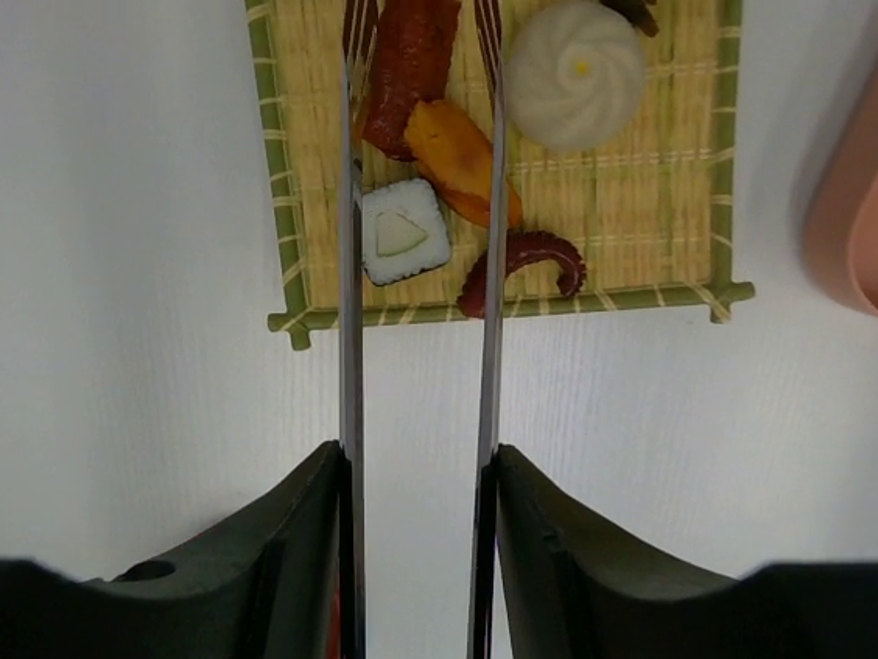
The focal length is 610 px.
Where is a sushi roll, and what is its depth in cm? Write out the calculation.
Pixel: (405, 234)
Edges: (385, 188), (414, 275)
Size in the image = sqrt((414 - 385)**2 + (275 - 188)**2) = 92 px
True size ~ 4.0 cm
Distance = focal length * true size / size in the image = 610 * 4.0 / 92 = 26.5 cm
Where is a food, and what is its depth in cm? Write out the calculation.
Pixel: (575, 70)
Edges: (506, 75), (643, 75)
Size in the image = 643 - 506 = 137 px
True size ~ 5.7 cm
Distance = focal length * true size / size in the image = 610 * 5.7 / 137 = 25.4 cm
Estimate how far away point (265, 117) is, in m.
0.274
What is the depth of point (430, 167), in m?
0.260
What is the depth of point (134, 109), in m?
0.283
